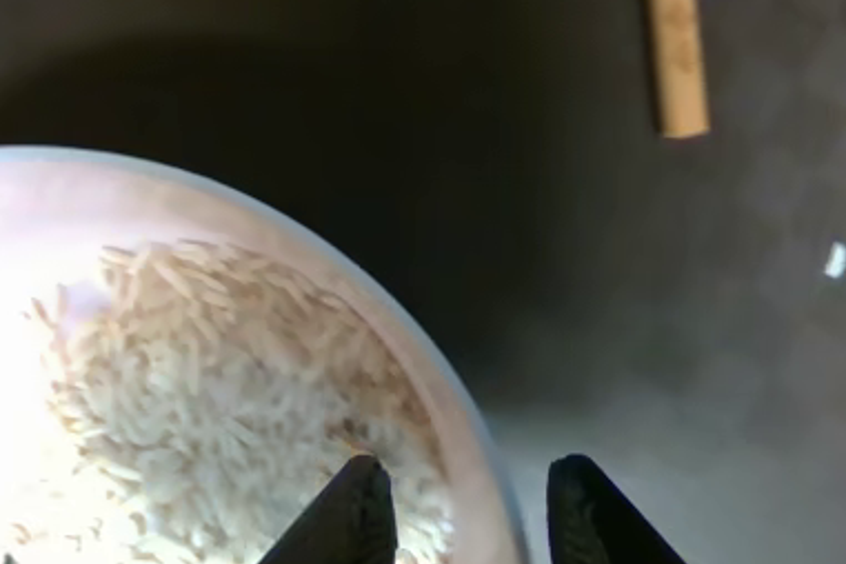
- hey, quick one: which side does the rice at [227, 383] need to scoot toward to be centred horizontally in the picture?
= right
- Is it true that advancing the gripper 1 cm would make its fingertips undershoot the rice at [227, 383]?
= Yes
